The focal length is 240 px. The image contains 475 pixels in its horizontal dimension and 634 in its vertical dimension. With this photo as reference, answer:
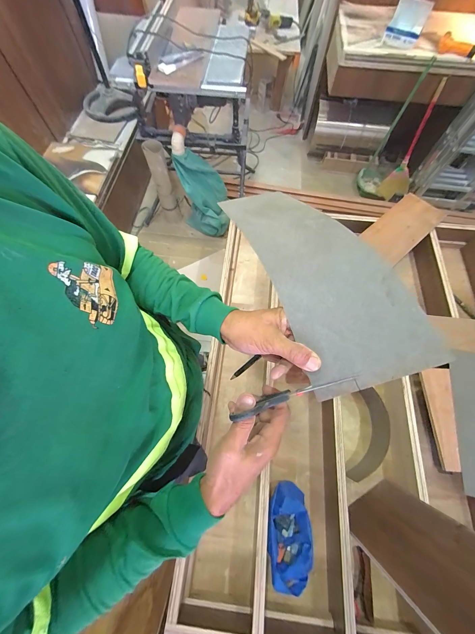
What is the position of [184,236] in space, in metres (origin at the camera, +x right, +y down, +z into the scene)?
(-0.397, -0.599, 1.777)

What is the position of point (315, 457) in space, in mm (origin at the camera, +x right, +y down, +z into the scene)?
(338, 608, 1029)

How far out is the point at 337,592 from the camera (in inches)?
32.78

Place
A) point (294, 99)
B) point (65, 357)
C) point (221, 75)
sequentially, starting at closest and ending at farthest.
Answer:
point (65, 357)
point (221, 75)
point (294, 99)

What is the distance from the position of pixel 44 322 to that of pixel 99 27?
269.0 centimetres

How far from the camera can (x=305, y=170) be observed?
2.068 metres

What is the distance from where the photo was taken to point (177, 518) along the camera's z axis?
28.3 centimetres

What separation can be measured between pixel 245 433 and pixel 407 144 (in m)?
2.244

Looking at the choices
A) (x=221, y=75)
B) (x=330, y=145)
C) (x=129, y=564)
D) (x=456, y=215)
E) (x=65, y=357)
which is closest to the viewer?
(x=65, y=357)

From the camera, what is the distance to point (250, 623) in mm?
770

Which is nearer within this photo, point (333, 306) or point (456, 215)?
point (333, 306)

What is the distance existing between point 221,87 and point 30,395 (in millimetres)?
1432

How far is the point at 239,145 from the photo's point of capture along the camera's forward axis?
134.6cm

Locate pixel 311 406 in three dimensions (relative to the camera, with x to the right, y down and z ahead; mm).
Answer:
(338, 412, 1090)

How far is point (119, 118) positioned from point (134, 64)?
77.8 centimetres

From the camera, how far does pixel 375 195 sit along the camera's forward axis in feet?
6.075

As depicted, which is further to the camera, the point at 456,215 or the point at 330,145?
the point at 330,145

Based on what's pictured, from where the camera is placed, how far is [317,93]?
5.896 feet

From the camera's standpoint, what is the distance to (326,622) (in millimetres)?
794

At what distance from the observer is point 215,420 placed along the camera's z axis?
3.638 feet

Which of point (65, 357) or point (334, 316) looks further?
point (334, 316)

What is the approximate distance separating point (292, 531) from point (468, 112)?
7.445 feet

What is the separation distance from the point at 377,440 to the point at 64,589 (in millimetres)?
1091
